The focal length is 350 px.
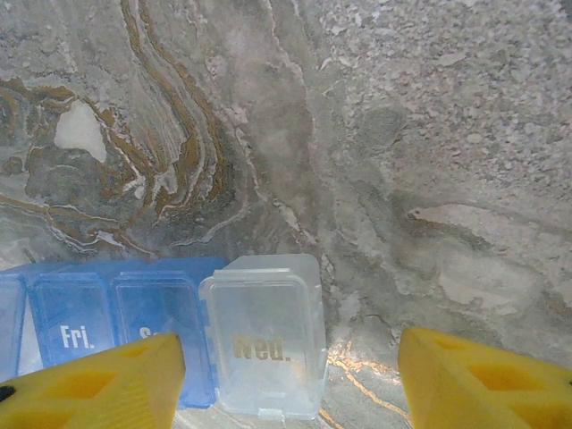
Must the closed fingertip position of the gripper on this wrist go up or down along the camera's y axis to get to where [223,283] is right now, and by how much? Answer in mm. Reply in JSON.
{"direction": "up", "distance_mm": 18}

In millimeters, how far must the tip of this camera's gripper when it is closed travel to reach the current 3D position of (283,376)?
8

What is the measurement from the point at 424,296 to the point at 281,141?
60 mm

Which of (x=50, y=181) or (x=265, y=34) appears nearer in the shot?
(x=265, y=34)

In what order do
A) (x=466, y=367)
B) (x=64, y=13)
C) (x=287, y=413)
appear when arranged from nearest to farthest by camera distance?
(x=466, y=367)
(x=287, y=413)
(x=64, y=13)

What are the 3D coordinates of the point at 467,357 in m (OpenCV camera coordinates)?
(0.038, 0.030, 0.072)

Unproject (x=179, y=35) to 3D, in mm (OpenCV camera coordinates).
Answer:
(-32, -53, 103)

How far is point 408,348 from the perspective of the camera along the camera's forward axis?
8.6 centimetres

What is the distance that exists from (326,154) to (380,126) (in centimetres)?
1.6

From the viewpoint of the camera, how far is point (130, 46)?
4.21 inches

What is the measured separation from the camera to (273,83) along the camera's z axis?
9.8cm

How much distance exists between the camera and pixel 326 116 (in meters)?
0.10

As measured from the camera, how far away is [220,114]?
0.340 ft

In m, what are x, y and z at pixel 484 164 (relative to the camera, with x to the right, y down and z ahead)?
(0.050, -0.013, 0.088)

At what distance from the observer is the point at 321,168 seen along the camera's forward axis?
0.10 meters

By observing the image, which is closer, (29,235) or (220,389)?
(220,389)

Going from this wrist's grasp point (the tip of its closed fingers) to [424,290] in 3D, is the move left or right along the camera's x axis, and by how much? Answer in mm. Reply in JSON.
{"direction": "right", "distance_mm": 37}

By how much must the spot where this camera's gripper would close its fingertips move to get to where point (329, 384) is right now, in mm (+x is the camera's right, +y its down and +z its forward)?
(12, 18, 17)

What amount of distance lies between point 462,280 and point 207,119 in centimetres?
8.6

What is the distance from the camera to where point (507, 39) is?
82mm

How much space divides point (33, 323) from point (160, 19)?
100 mm

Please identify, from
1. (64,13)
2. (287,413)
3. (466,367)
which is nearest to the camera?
(466,367)

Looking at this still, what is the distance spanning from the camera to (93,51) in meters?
0.11

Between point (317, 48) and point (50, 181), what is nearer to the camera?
point (317, 48)

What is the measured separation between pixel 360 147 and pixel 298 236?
0.03 meters

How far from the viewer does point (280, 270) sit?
0.276ft

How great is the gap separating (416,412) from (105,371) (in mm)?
71
